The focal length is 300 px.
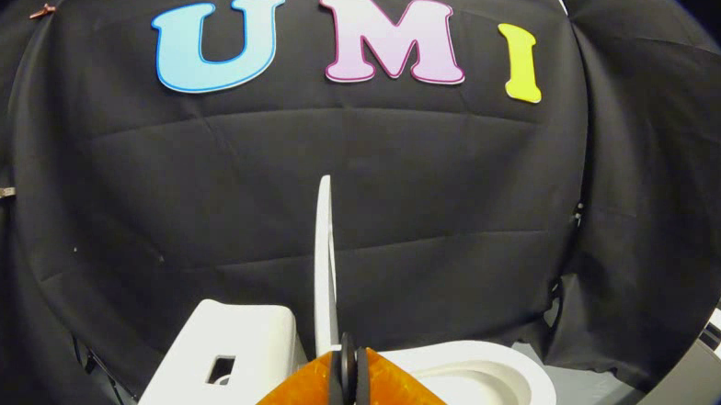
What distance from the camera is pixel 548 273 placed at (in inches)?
38.26

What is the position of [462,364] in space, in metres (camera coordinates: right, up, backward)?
(0.225, -0.391, -0.532)

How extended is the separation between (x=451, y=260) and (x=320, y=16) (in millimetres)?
828

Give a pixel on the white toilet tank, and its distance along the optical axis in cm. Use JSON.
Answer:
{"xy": [213, 382], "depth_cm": 28.4}

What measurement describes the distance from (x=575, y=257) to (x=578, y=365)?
54.9 cm

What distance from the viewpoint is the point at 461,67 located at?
710 millimetres

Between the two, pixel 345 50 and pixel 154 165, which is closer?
pixel 154 165

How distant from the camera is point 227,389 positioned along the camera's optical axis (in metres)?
0.27

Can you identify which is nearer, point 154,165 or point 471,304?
point 154,165

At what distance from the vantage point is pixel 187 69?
0.54 metres

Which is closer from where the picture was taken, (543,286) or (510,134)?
(510,134)

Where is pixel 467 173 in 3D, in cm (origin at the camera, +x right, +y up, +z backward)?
(29.0, 9.6, -78.1)

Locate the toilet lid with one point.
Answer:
(325,258)

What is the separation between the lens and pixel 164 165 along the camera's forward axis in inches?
22.58

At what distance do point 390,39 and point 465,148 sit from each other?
1.248 feet

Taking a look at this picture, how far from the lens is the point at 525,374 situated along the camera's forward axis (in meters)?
0.44

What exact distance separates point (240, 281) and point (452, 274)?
23.41 inches

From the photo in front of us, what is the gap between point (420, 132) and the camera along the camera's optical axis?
0.72 m

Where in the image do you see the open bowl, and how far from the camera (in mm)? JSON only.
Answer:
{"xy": [489, 382], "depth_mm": 507}

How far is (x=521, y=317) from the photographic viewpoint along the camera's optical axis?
3.262ft
